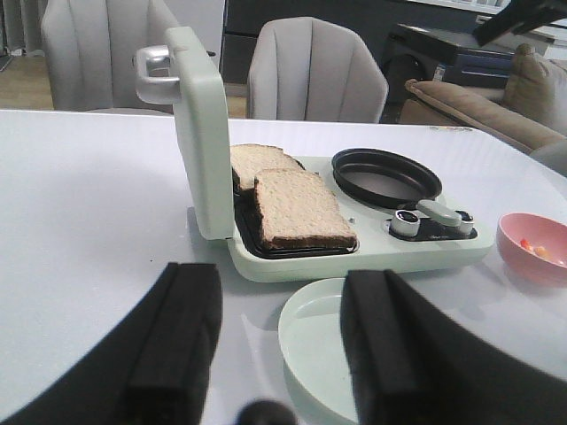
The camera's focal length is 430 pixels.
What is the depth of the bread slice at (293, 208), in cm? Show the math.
Physical size ≈ 9.9 cm
Endpoints: (258, 209), (339, 208)
Size in pixels = √((339 - 258)² + (209 - 208)²) = 81 px
Distance = focal length · physical size / size in pixels = 430 · 9.9 / 81 = 52.6 cm
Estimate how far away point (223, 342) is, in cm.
41.8
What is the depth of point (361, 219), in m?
0.553
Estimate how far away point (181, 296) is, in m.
0.097
